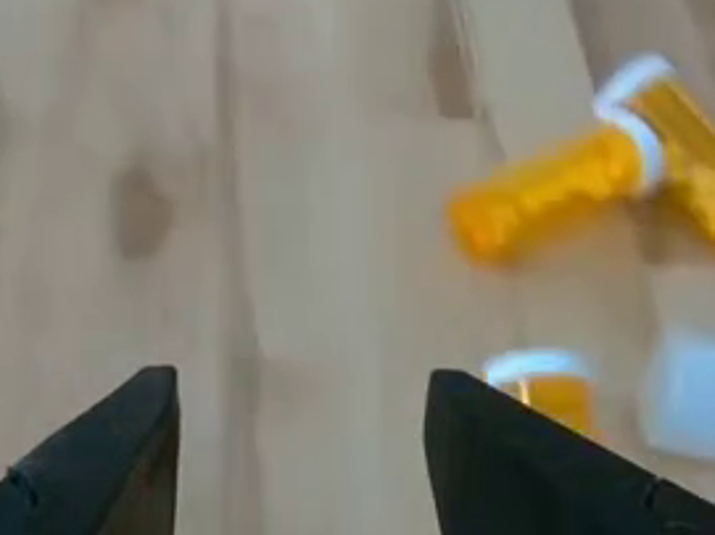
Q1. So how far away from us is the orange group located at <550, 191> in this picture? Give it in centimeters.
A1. About 27.1 centimeters

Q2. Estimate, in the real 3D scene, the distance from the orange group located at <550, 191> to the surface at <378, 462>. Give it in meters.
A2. About 0.099 meters

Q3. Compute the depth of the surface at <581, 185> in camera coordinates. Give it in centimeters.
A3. About 27.2 centimeters

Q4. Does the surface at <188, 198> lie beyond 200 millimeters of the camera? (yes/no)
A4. Yes

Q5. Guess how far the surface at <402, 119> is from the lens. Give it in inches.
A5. About 11.5 inches

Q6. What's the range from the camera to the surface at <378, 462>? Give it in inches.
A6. About 9.3 inches

